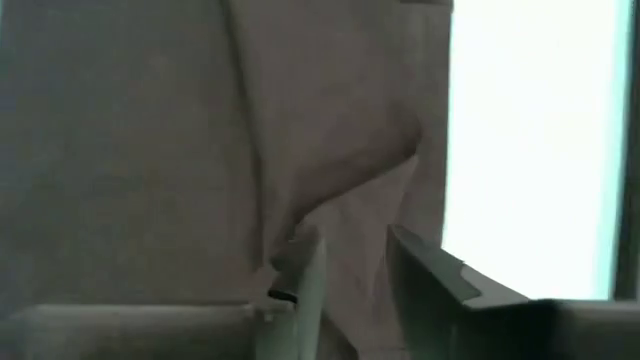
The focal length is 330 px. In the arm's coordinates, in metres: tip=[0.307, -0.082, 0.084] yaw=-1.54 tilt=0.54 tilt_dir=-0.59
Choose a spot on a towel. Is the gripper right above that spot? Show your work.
Towel: at (340, 190)
Going straight down, the gripper lands at: (293, 223)
Offset right in the picture ≈ 0.030 m
Offset up in the picture ≈ 0.019 m
Picture right, in the arm's axes = (cos(yaw), sin(yaw)) = (cos(-1.54), sin(-1.54)) = (0.031, -1.000)
Picture up, in the arm's axes = (-sin(yaw), cos(yaw)) = (1.000, 0.031)
Move = offset right · picture right + offset up · picture up = 0.030 · (0.031, -1.000) + 0.019 · (1.000, 0.031) = (0.020, -0.029) m
Target = tip + move = (0.307, -0.082) + (0.020, -0.029) = (0.327, -0.111) m
Distance to move = √(0.020² + (-0.029)²) = 0.035 m
Lined up (within 0.02 m)? 0.035 ≥ 0.02, so no
